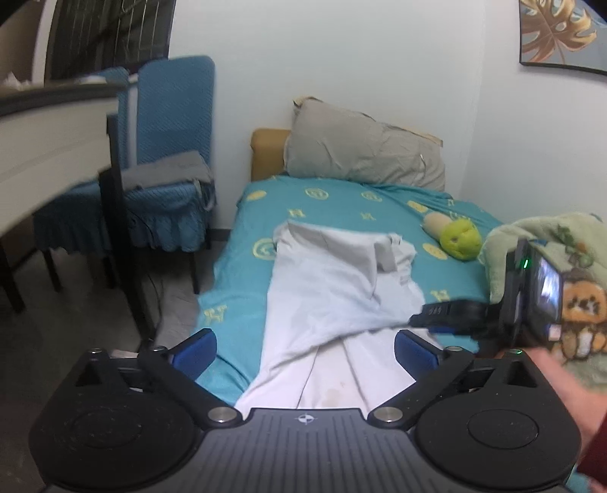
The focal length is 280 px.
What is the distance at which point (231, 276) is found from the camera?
51.6 cm

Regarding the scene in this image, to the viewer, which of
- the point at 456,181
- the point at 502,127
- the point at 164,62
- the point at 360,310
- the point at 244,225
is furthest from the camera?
the point at 456,181

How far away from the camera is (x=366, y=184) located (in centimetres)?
105.7

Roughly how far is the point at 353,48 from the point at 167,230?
3.539 ft

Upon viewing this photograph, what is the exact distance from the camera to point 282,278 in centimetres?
46.2

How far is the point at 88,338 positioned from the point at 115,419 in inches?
40.53

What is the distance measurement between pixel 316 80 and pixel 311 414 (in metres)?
1.28

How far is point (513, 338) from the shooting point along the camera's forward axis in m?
0.19

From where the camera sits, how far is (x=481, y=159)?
116.9 cm

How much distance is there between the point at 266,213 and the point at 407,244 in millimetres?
368

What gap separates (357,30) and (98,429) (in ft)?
4.63

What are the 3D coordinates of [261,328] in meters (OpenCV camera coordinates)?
(-0.063, 0.088, 0.387)

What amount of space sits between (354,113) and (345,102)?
121mm

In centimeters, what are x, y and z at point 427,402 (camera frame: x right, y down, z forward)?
(3.2, 3.6, 6.4)

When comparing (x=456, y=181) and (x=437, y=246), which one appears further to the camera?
(x=456, y=181)

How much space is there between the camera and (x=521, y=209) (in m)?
0.94

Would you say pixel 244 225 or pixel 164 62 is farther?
pixel 164 62

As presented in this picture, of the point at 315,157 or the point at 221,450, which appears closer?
the point at 221,450

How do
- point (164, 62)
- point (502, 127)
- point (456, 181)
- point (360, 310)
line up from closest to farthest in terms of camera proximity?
1. point (360, 310)
2. point (164, 62)
3. point (502, 127)
4. point (456, 181)

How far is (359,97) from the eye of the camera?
3.555ft

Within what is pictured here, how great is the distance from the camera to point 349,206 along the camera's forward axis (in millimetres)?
836

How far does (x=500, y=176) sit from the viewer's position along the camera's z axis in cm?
105.2

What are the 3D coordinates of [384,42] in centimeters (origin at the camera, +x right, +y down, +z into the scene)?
(35.3, -100.9, 94.7)
